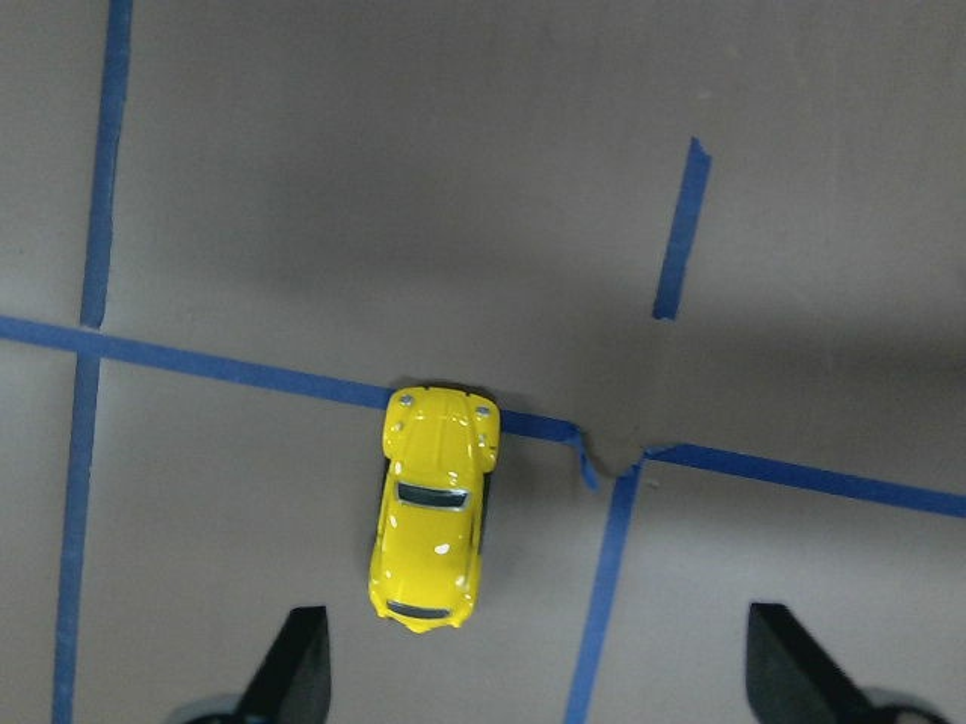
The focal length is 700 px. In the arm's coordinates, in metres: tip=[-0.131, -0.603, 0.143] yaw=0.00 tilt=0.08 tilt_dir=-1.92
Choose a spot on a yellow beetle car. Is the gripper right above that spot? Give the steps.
Yellow beetle car: pixel (433, 506)
Going straight down, the gripper lands at: (524, 434)
Gap right in the image ≈ -0.037 m
Gap up in the image ≈ -0.020 m
Image right, in the arm's axes = (cos(yaw), sin(yaw)) = (cos(0.00), sin(0.00)) = (1.000, 0.000)
Image up, in the arm's axes = (-sin(yaw), cos(yaw)) = (0.000, 1.000)
Move = gap right × image right + gap up × image up = -0.037 × (1.000, 0.000) + (-0.020) × (0.000, 1.000) = (-0.037, -0.020) m
New position = tip + move = (-0.131, -0.603) + (-0.037, -0.020) = (-0.168, -0.623) m
Length of the move = √((-0.037)² + (-0.020)²) = 0.042 m
Lined up (within 0.02 m)? 0.042 ≥ 0.02, so no
